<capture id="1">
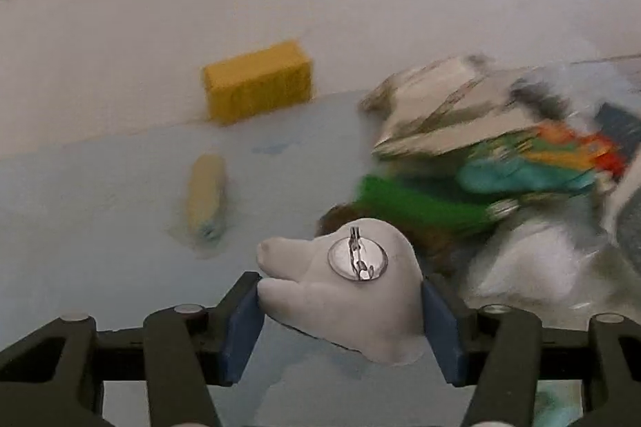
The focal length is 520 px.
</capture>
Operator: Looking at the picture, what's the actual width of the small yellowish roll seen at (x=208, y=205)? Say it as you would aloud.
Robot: twenty-four millimetres
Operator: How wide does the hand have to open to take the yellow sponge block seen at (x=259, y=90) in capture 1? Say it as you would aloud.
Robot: forty-two millimetres
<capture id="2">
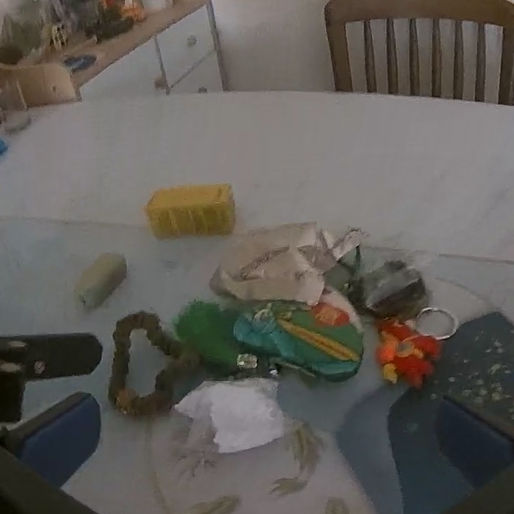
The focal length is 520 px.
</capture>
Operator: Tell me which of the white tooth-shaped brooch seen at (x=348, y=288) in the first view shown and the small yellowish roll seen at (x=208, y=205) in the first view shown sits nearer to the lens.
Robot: the white tooth-shaped brooch
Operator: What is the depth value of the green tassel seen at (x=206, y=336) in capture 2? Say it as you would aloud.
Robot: three hundred forty-two millimetres
